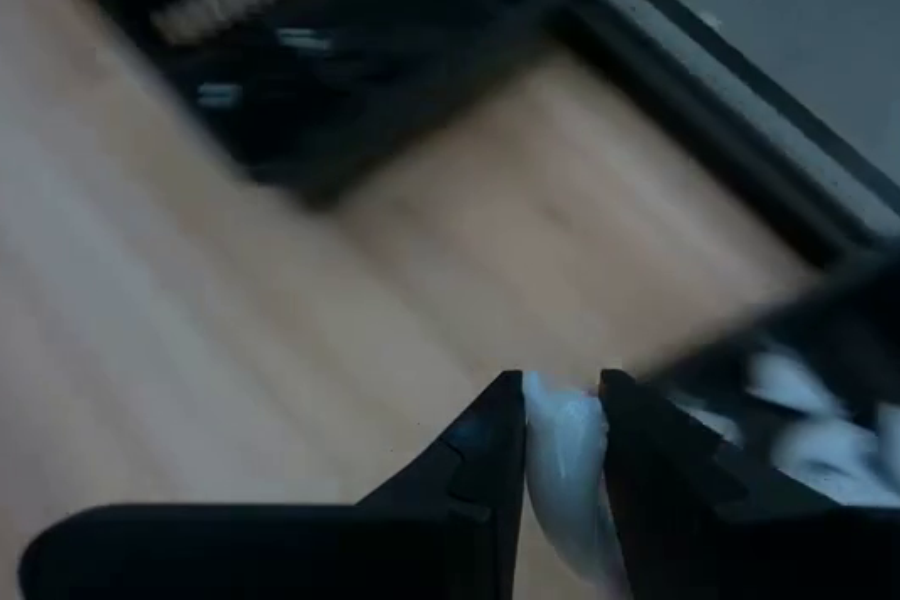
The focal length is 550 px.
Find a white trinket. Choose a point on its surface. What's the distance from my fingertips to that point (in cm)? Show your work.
Where the fingertips would meet: at (560, 393), depth ~ 10.9 cm
White trinket: at (563, 457), depth ~ 9.5 cm
Ahead = object depth - fingertip depth = 9.5 - 10.9 = -1.4 cm
Right of the fingertips ~ -0.1 cm
Down from the fingertips ~ 0.9 cm
Straight-line distance = sqrt(ahead**2 + right**2 + down**2) = sqrt((-1.4)**2 + (-0.1)**2 + 0.9**2) = 1.7 cm
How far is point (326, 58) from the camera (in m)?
0.215
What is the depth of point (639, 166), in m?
0.230
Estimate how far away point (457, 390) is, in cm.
19.0
